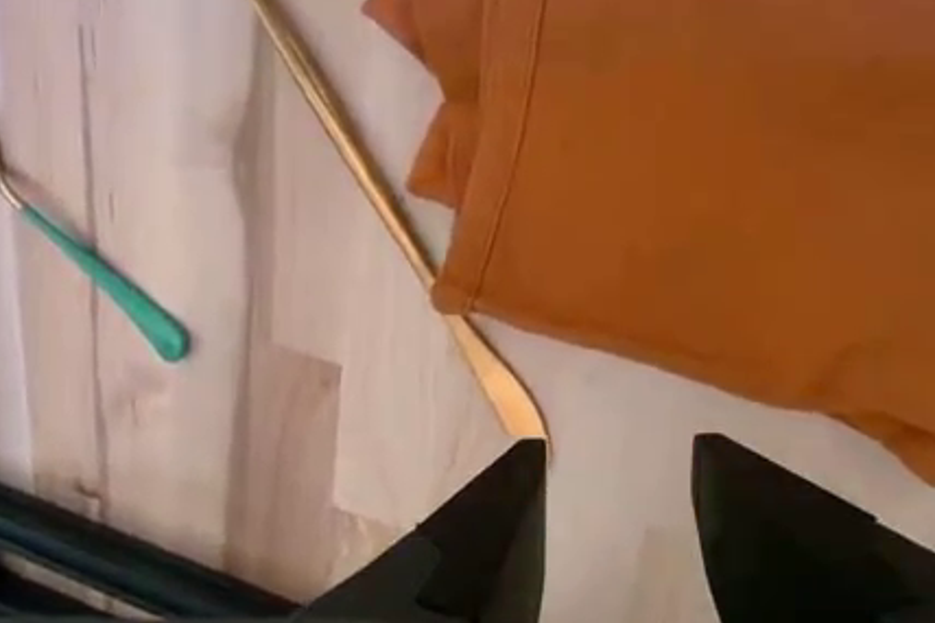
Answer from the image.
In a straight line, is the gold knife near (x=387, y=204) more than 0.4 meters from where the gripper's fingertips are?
Nope.
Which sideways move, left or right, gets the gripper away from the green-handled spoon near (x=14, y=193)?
Right.
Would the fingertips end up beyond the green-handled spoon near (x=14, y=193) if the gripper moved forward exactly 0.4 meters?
Yep.
